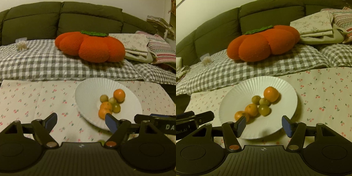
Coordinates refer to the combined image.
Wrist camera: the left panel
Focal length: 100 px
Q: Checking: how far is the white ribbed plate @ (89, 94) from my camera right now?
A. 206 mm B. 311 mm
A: B
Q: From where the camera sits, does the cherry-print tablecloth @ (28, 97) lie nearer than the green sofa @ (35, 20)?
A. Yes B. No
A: A
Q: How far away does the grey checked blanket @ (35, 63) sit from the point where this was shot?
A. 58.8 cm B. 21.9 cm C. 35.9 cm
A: C
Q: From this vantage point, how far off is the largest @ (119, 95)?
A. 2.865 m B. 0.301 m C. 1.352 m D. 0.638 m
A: B
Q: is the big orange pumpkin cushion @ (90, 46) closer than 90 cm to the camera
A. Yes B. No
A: A
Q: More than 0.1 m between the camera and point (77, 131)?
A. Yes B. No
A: A
